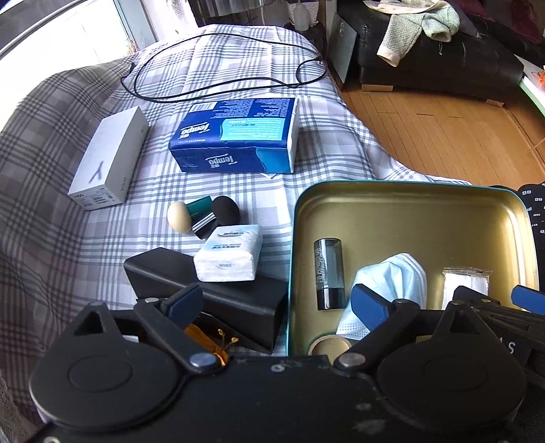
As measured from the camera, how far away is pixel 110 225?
0.321 meters

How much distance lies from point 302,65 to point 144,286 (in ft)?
1.581

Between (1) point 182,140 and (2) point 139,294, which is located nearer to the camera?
(2) point 139,294

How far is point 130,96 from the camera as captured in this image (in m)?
0.464

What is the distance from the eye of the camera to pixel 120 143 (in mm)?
324

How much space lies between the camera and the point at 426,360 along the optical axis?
0.174ft

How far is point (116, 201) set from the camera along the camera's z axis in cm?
32.7

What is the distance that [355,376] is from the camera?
5.4 cm

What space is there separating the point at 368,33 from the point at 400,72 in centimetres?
23.5

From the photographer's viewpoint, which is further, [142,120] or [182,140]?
[142,120]

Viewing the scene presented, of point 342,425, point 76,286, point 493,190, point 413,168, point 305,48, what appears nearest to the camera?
point 342,425

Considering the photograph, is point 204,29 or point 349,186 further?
point 204,29

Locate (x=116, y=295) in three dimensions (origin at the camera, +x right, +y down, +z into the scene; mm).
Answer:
(-208, 90, 270)

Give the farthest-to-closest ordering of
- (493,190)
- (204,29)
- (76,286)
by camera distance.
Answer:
1. (204,29)
2. (76,286)
3. (493,190)

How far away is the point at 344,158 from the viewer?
0.317m

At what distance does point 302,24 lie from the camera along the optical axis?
0.826 metres

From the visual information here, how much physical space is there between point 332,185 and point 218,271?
14.3 cm

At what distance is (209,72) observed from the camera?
1.523ft

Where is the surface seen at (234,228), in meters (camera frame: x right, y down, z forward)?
(-0.046, 0.004, 0.261)

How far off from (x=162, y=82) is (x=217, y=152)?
351mm

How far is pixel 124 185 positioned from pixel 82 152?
140mm

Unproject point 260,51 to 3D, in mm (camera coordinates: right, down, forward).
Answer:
(-43, -405, 494)

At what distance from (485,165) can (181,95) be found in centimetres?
108.8
